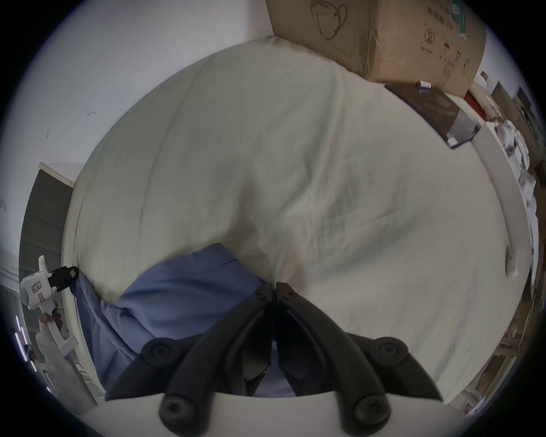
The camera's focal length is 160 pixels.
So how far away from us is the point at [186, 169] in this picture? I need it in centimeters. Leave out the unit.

18.0

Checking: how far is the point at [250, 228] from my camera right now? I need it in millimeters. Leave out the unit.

141

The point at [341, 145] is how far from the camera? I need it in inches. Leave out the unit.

5.9

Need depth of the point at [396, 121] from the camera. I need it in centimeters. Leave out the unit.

14.8

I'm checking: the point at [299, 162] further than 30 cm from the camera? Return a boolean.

false

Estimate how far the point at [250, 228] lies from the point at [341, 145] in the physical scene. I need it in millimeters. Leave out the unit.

125

